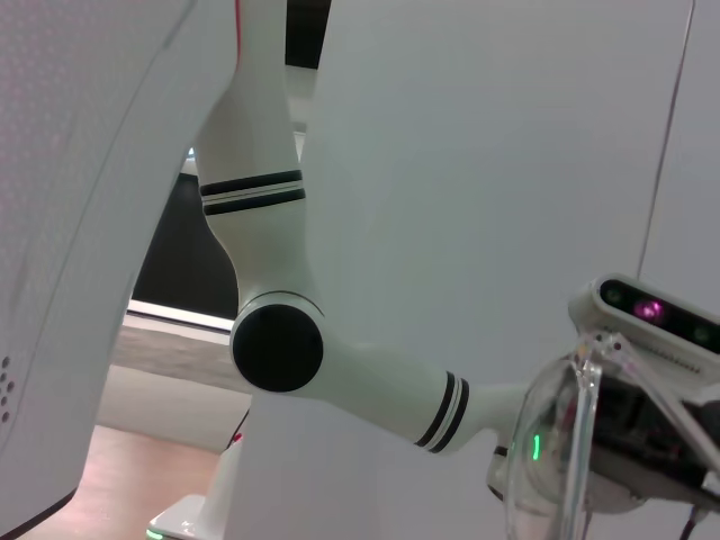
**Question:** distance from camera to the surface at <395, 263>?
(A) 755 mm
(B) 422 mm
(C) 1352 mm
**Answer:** A

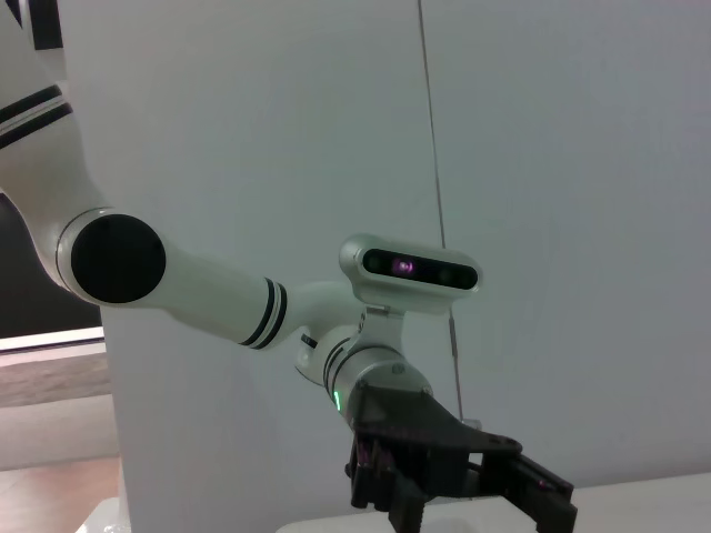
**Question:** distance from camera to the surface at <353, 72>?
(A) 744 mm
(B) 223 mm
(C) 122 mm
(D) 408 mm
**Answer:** A

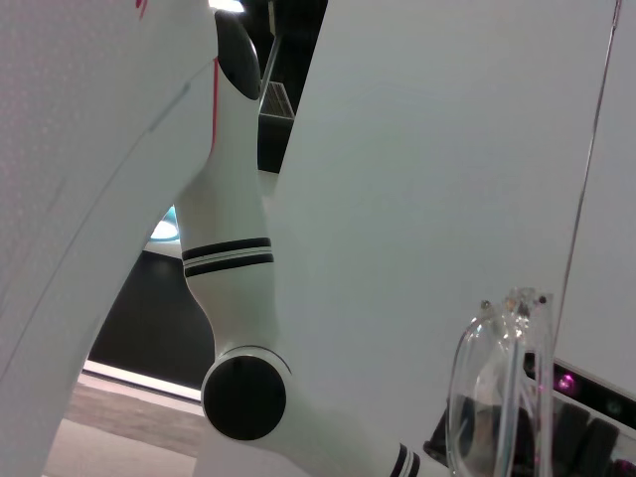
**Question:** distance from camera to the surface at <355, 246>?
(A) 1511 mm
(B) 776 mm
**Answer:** B

